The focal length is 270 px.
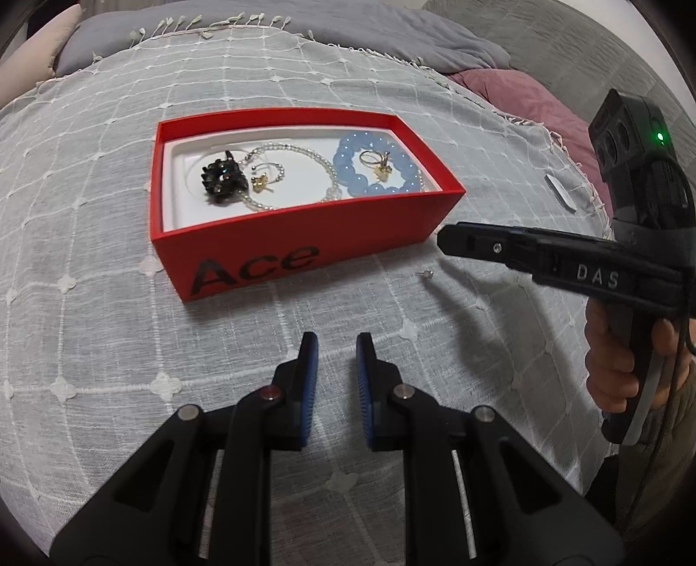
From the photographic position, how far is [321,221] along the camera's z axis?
0.402 feet

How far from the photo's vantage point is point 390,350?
150 mm

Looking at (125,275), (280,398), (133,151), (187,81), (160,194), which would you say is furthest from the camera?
(187,81)

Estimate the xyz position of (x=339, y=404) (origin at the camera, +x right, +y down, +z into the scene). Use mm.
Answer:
(1, 67, 128)

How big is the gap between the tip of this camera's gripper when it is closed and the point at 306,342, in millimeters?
23

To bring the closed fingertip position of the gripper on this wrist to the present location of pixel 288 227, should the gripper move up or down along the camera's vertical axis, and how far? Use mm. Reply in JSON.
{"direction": "up", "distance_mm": 56}

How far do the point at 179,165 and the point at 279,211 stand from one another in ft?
0.25

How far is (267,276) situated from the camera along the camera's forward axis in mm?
145

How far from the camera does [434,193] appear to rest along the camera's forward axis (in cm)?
14.4

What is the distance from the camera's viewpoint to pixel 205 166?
132 millimetres

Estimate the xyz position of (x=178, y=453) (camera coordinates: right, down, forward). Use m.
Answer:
(-0.042, 0.047, 0.050)

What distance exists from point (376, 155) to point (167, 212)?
0.452ft

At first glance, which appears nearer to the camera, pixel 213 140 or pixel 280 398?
pixel 280 398

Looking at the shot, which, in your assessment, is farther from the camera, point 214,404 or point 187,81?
point 187,81

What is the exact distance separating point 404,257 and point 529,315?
13.7 centimetres

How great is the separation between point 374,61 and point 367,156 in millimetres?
482

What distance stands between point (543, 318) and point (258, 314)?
253mm

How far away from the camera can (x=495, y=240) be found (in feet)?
0.40

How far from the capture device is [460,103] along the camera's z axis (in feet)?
1.22

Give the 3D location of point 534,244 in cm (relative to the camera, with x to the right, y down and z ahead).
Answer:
(8.6, -1.3, 9.3)

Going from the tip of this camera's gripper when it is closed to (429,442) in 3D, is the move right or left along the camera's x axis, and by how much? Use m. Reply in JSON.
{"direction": "right", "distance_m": 0.024}

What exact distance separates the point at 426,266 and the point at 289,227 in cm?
11.4

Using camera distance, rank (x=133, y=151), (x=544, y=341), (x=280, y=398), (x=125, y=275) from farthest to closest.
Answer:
(x=544, y=341)
(x=133, y=151)
(x=125, y=275)
(x=280, y=398)

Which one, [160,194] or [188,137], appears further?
[188,137]

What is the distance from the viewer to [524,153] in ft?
1.40

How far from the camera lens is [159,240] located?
0.277 ft

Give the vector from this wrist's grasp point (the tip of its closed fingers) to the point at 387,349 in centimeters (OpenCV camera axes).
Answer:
(2.9, 0.9, 1.9)
